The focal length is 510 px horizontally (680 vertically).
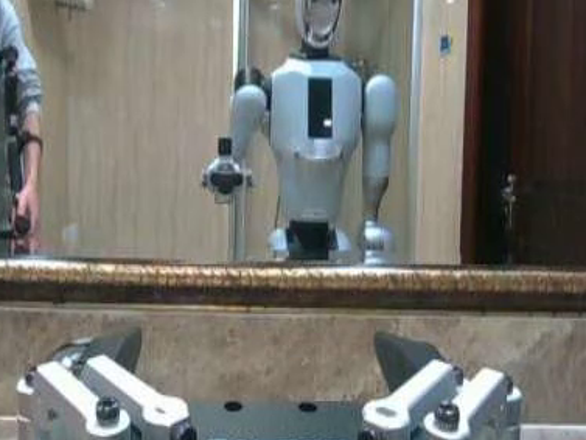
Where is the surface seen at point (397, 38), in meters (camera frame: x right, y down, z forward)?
(0.252, -0.337, 1.259)

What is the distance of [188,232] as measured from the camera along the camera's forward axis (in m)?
1.25

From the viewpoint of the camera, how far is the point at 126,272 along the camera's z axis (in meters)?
0.35

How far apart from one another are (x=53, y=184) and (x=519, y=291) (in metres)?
1.00

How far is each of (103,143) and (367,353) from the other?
1016 millimetres

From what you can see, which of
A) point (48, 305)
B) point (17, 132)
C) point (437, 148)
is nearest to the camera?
point (48, 305)

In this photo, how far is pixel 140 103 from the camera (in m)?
1.23

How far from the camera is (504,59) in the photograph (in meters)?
0.86

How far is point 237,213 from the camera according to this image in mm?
1178

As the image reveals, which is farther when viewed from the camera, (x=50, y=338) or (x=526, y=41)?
(x=526, y=41)

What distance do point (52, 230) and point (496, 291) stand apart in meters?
0.96

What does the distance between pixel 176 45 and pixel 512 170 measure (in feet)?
2.66

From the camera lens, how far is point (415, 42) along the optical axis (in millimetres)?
1088

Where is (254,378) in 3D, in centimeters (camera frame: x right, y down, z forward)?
(-2.9, 8.3, 35.5)

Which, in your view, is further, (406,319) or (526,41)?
(526,41)

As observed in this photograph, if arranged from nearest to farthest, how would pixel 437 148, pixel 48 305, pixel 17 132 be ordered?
1. pixel 48 305
2. pixel 17 132
3. pixel 437 148

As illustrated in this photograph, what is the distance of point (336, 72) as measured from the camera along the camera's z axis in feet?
2.34

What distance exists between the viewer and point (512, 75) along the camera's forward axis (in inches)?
33.18

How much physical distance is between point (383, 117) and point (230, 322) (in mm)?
447

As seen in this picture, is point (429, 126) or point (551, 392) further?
point (429, 126)

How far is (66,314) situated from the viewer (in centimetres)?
33.8

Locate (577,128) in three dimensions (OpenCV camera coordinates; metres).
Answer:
(0.374, -0.093, 0.709)

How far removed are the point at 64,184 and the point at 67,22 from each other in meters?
0.32
